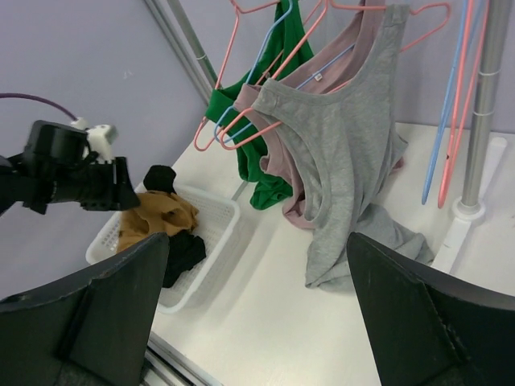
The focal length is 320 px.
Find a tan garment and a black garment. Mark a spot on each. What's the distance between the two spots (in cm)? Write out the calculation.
Tan garment: pixel (163, 212), depth ≈ 72.4 cm
Black garment: pixel (187, 252), depth ≈ 72.5 cm
Difference across the image ≈ 10.7 cm
Depth difference = 72.5 - 72.4 = 0.1 cm
Distance = √(difference across the image² + depth difference²) = √(10.7² + 0.1²) = 10.7 cm
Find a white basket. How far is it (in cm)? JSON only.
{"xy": [219, 212], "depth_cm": 73.6}
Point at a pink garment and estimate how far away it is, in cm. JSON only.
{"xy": [278, 164], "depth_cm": 59.5}
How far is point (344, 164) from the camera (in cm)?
49.9
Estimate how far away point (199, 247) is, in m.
0.745
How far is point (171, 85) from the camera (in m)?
0.992
